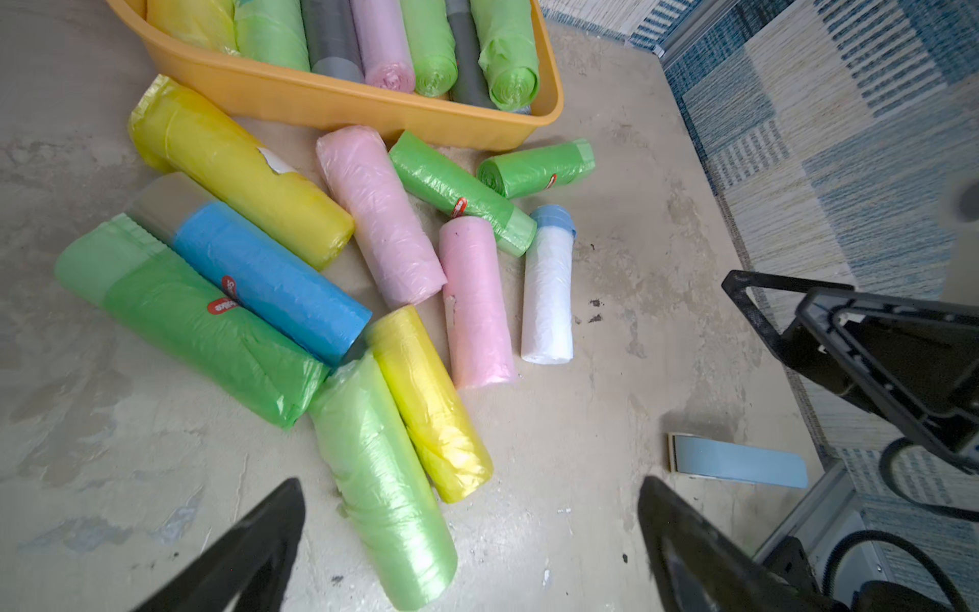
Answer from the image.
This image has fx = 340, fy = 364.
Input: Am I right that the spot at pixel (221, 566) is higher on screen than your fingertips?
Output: no
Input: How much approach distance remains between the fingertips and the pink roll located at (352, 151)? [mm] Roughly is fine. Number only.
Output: 212
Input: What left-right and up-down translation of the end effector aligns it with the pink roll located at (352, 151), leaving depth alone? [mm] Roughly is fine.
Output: left: 90, up: 63
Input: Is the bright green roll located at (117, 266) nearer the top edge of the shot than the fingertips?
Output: yes
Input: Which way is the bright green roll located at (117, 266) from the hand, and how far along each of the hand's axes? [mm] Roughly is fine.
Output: left: 190, up: 19, forward: 107
